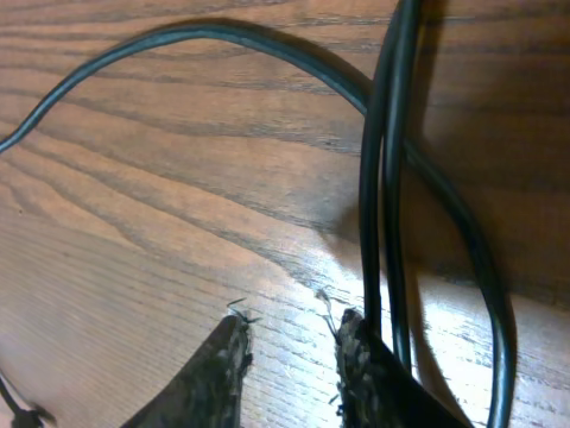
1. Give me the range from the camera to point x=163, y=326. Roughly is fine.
0.17 meters
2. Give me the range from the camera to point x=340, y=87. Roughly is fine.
0.10 meters
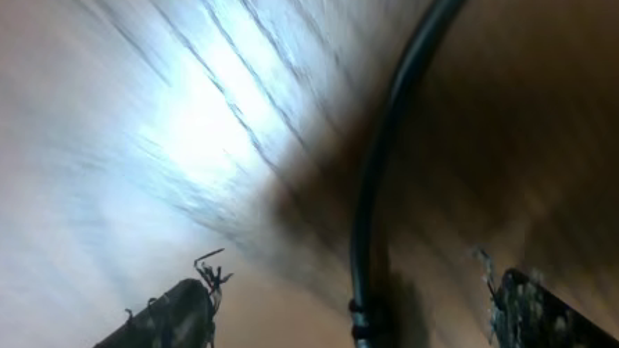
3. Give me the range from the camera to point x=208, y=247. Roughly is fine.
0.12 meters
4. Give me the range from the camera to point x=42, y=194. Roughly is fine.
0.13 meters
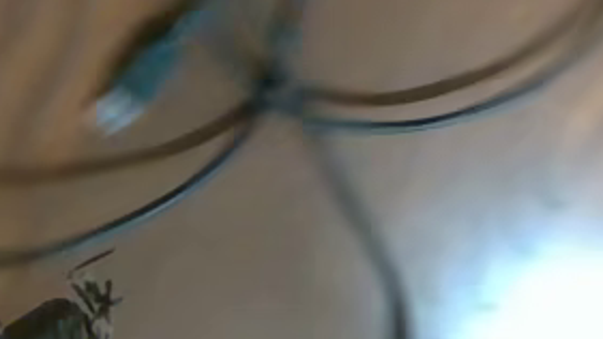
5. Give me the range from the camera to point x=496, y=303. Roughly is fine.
0.29 meters
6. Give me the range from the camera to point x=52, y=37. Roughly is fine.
0.27 meters
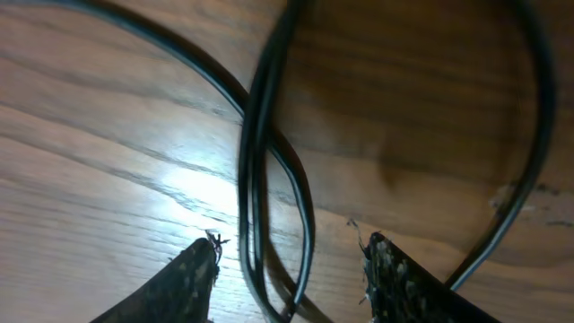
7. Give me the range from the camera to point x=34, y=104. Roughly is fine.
0.11 meters
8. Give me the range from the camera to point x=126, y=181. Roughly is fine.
0.12 meters
